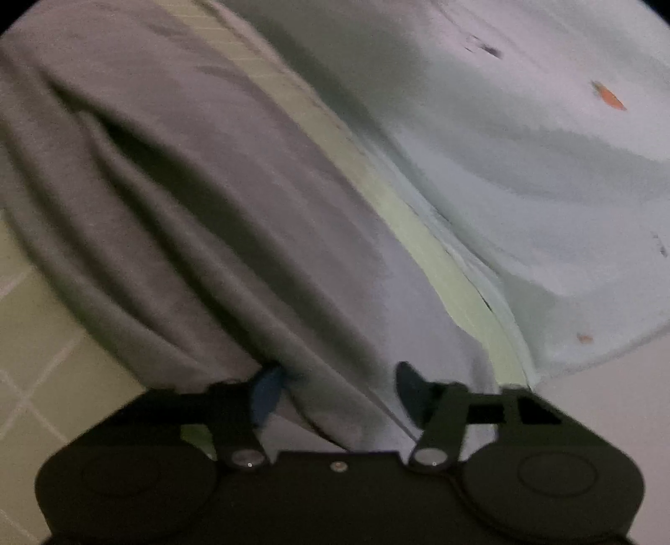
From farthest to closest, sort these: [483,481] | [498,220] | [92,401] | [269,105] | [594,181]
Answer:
[498,220]
[594,181]
[269,105]
[92,401]
[483,481]

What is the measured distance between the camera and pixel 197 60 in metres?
0.218

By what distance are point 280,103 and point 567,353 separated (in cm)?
75.4

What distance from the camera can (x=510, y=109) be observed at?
1.056 ft

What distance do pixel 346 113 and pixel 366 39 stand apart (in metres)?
0.118

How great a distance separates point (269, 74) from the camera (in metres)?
0.330

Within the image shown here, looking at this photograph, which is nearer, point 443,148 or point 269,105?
point 269,105

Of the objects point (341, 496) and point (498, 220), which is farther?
point (498, 220)

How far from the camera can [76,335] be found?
9.8 centimetres

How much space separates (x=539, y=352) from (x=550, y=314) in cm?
12.8

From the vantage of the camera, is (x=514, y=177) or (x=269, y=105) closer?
(x=269, y=105)

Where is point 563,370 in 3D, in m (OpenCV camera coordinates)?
(0.554, 0.197, 0.624)

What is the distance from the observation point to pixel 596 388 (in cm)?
53.6

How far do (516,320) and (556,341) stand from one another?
0.396 feet

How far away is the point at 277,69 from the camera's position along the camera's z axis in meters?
0.352

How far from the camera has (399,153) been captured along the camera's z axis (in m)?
0.424

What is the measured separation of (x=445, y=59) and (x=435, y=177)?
0.604 feet

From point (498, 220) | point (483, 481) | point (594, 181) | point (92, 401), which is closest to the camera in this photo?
point (483, 481)

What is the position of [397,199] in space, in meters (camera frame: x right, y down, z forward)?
(0.080, -0.137, 0.443)

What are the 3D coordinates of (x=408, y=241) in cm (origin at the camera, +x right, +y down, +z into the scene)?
(8.7, -6.8, 40.8)

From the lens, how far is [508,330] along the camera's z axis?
0.612 metres

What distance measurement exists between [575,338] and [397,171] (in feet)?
1.733

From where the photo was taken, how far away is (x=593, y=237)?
38.1 centimetres
